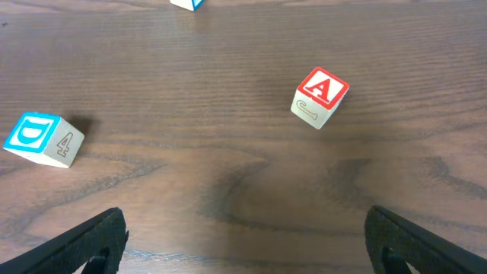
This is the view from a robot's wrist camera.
[INFO] the block at 44,140 from gripper fingertips: 16 centimeters
